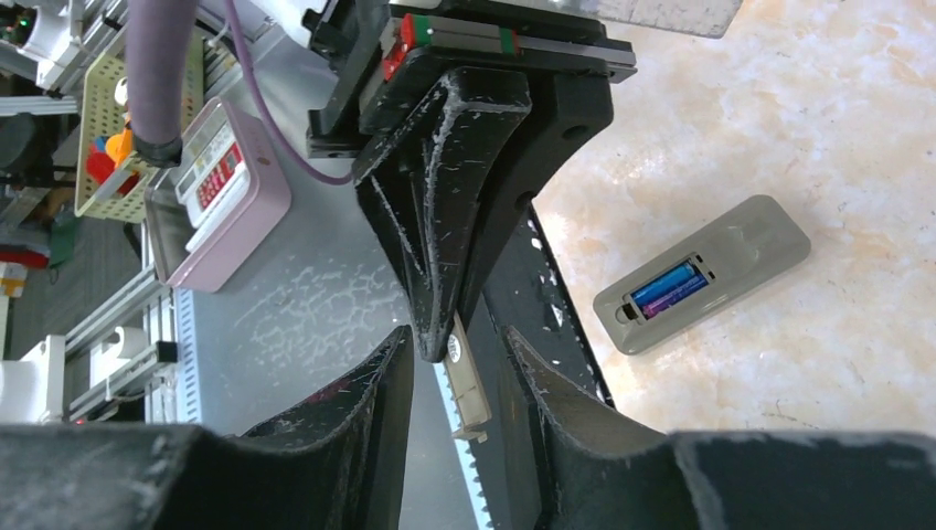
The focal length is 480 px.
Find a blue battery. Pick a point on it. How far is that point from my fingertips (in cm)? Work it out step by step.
Where the fingertips would meet: at (455, 334), depth ≈ 14.9 cm
Blue battery: at (673, 278), depth ≈ 31.1 cm
Ahead = object depth - fingertip depth = 31.1 - 14.9 = 16.2 cm
Right of the fingertips ≈ 13.8 cm
Down from the fingertips ≈ -1.4 cm
Total distance = √(ahead² + right² + down²) = √(16.2² + 13.8² + (-1.4)²) = 21.3 cm
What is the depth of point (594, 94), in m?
0.131
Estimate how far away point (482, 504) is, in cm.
36.3
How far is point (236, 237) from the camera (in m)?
0.551
